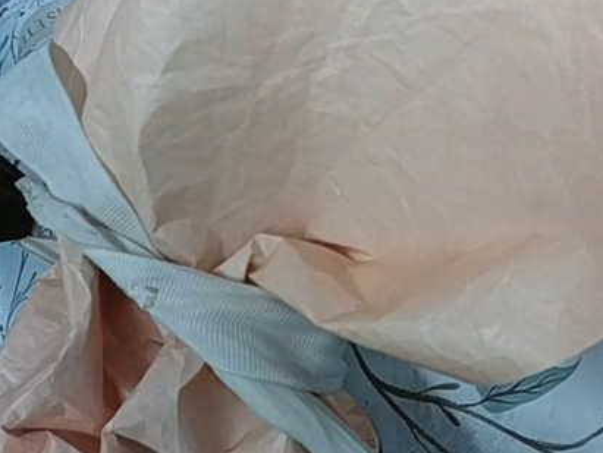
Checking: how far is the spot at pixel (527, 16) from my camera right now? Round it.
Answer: 6 centimeters
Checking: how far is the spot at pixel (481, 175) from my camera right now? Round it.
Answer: 8 centimeters
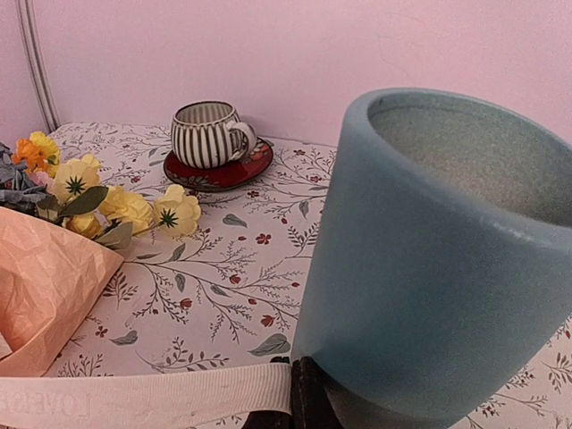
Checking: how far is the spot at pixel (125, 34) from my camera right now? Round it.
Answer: 44 centimeters
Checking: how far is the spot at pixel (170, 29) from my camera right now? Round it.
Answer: 42 centimeters
